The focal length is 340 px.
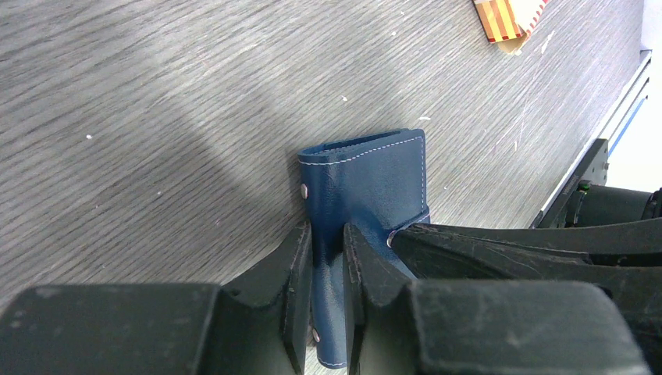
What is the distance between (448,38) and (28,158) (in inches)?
7.82

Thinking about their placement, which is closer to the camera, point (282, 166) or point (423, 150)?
point (282, 166)

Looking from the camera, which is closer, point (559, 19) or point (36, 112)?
point (36, 112)

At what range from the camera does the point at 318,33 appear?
140 millimetres

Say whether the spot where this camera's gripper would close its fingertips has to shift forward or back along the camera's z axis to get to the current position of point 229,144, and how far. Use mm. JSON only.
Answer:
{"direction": "back", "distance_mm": 24}

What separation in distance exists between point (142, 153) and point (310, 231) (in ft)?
0.212

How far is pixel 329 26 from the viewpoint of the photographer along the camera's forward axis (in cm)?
14.3

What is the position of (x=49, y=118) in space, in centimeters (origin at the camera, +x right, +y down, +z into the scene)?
(-7.8, -1.9, 9.2)

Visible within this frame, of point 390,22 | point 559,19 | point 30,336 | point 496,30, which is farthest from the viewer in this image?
point 559,19

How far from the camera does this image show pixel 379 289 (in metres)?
0.076

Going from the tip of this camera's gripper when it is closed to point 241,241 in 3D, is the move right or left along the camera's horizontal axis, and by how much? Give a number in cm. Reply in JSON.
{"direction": "left", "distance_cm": 3.3}

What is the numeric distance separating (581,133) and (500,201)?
0.180 m

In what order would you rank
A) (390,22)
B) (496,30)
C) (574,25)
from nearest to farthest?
1. (390,22)
2. (496,30)
3. (574,25)

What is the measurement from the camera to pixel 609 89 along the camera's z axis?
400mm

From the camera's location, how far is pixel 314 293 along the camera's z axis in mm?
149

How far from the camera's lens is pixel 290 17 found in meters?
0.131

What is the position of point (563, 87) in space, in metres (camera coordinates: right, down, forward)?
(0.217, -0.094, 0.312)

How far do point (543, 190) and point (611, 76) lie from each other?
197mm

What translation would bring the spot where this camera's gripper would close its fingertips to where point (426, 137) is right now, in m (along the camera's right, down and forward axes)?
(0.059, -0.048, 0.048)

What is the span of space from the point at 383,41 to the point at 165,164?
11.5 cm

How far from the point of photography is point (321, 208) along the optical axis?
13.7 cm

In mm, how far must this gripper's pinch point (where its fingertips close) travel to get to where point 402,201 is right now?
43

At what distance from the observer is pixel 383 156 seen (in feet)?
0.497

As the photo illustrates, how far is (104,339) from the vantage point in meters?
0.031

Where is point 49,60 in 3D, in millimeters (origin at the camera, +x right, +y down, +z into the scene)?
(-76, -34, 90)

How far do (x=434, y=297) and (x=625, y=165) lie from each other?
2.116 feet

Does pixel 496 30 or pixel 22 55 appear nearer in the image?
pixel 22 55
